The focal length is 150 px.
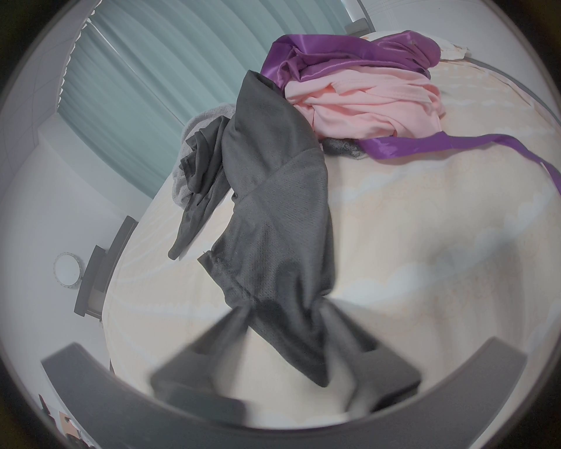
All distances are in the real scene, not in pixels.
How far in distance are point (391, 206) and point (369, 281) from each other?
2.09 inches

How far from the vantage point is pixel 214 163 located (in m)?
0.212

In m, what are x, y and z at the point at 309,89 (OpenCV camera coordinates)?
(0.031, -0.142, 0.125)

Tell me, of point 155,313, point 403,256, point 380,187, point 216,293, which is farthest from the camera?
point 155,313

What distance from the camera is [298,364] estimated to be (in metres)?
0.078

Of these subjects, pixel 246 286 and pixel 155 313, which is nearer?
pixel 246 286

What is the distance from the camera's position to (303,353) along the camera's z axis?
8.1 centimetres

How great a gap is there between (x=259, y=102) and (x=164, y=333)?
291 mm

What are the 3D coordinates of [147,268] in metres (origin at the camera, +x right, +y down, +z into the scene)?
(-0.307, 0.100, 0.274)

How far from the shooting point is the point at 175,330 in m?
0.130

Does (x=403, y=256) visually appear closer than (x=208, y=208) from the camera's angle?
Yes

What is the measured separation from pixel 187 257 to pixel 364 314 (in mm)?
217

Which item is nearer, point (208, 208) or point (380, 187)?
point (380, 187)

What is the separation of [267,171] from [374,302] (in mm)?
126

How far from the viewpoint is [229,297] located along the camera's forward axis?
0.408 ft

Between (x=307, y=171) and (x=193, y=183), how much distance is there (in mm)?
191

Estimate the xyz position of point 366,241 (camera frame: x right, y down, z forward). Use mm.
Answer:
(54, 11, 87)

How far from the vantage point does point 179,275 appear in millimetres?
180

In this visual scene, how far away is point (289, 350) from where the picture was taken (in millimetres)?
85

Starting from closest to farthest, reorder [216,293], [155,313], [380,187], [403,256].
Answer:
[403,256] → [380,187] → [216,293] → [155,313]

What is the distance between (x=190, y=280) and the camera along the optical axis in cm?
16.2

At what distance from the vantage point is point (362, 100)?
0.099m

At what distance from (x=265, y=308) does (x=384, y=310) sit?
87mm
